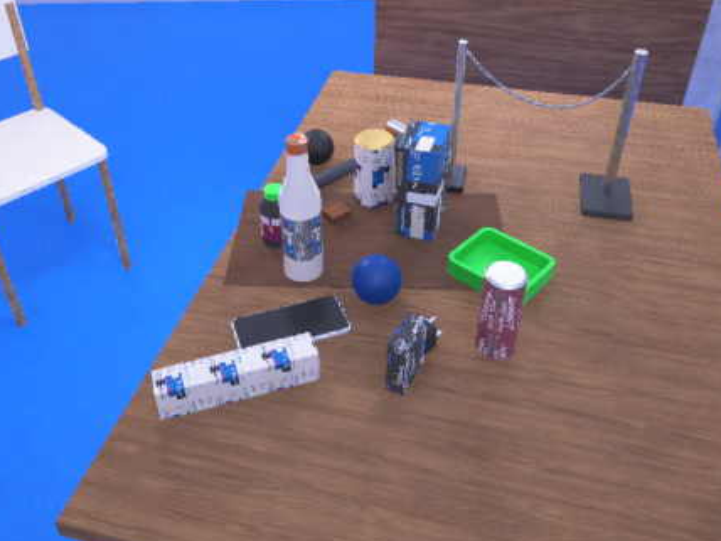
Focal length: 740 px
The segment joining the tray at x=494, y=250 and the bottle at x=272, y=216 has a length of 35cm.
The segment joining the can at x=501, y=309 and the box at x=234, y=374 has a length of 34cm.
The segment joining the spot at pixel x=145, y=341 and the spot at pixel x=339, y=307 has a length of 132cm.
The segment joining the spot at pixel x=325, y=245 and the spot at pixel x=197, y=302 has a length of 23cm.
The segment joining the spot at pixel x=703, y=117 and the spot at pixel x=603, y=42 has a length of 54cm.
Between the tray at x=494, y=250 and the box at x=234, y=374, the one closer to the camera is the box.
From where the picture was taken, the spot at pixel x=197, y=302 is about 108cm away.
In camera coordinates, the spot at pixel x=300, y=250 has a depth of 108cm.
